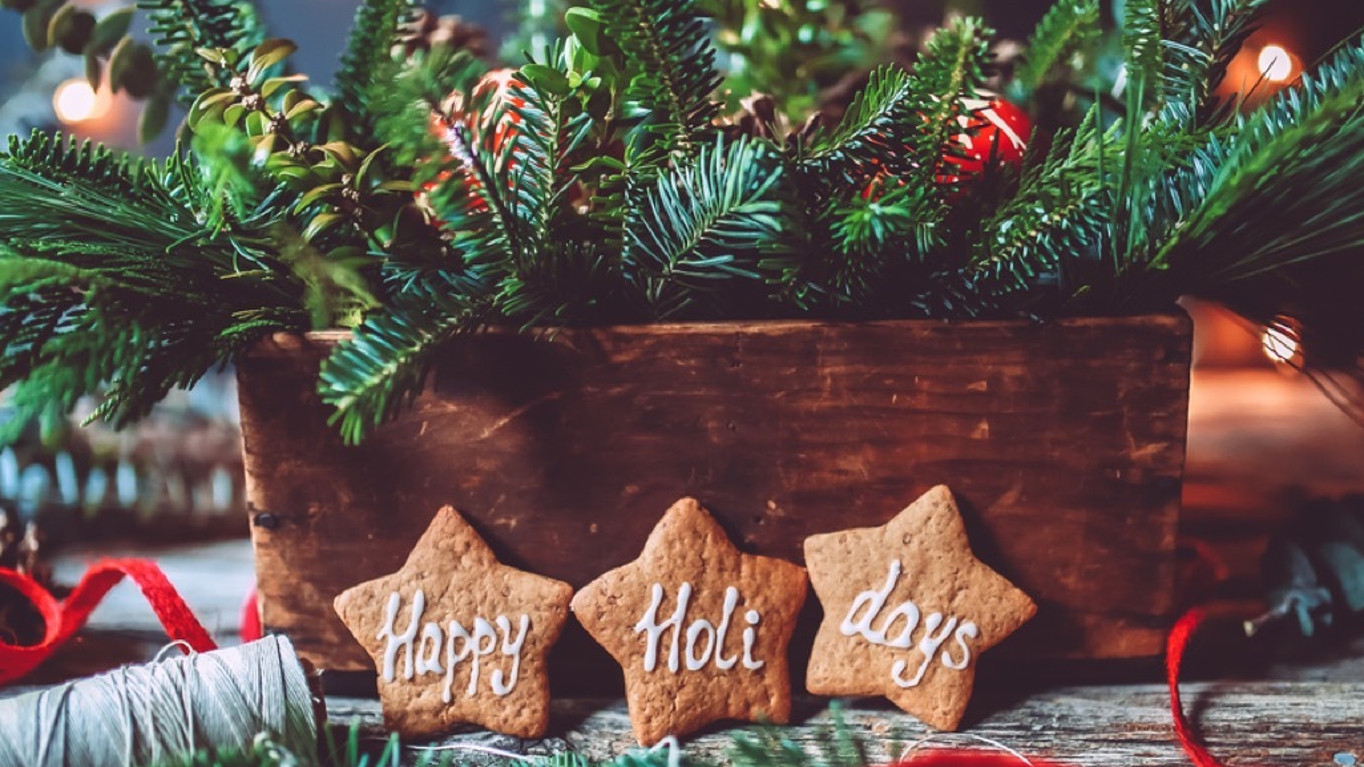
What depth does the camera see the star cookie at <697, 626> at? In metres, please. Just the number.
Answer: 0.486
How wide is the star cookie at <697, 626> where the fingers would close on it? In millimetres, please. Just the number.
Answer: 70
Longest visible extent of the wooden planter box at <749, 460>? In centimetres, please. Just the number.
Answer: 30.9
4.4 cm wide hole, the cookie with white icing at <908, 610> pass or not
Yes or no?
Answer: no
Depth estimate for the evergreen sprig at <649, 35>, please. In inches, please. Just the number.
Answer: 18.2
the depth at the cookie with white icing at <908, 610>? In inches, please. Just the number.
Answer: 19.2
